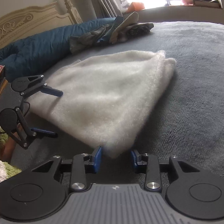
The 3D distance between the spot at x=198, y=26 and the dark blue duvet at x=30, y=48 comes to 113.1cm.
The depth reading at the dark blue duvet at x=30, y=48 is 73.8cm.
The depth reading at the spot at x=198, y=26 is 49.4cm.
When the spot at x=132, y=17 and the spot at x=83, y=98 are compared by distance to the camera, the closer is the spot at x=83, y=98.
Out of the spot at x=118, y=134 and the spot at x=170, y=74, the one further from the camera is the spot at x=170, y=74.
